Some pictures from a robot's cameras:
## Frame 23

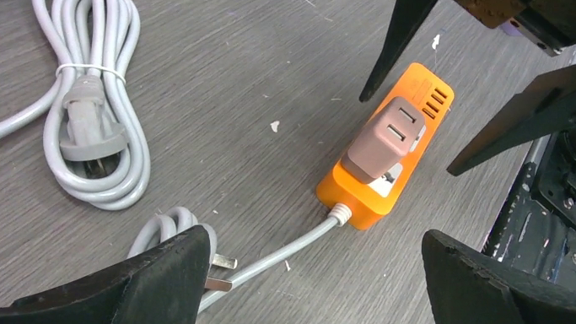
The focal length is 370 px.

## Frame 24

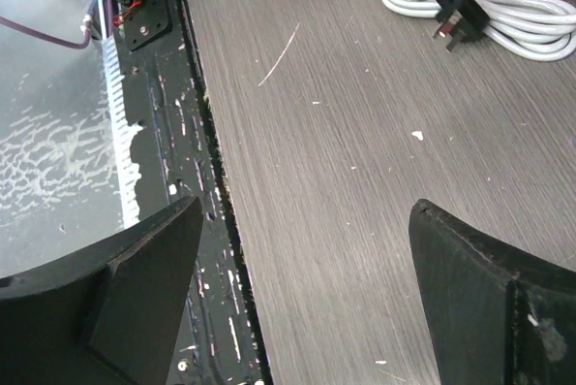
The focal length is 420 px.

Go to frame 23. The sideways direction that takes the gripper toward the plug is left.
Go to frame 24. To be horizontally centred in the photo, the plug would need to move left.
